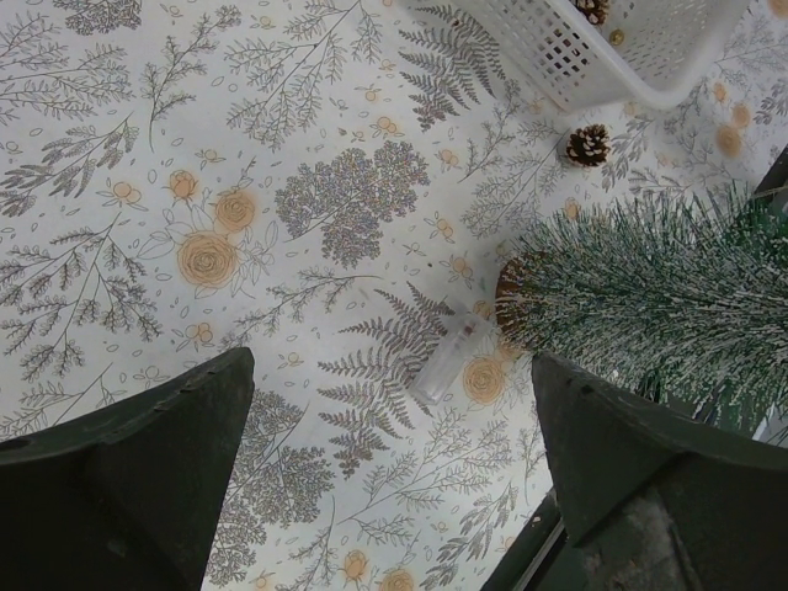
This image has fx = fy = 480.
nearer the camera, the basket or the tree located at x=647, y=289: the tree
